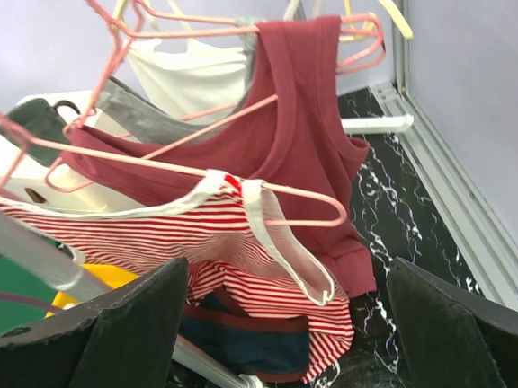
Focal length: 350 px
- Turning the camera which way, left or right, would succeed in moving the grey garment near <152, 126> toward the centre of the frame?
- Left.
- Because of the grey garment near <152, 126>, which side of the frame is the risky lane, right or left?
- Left.
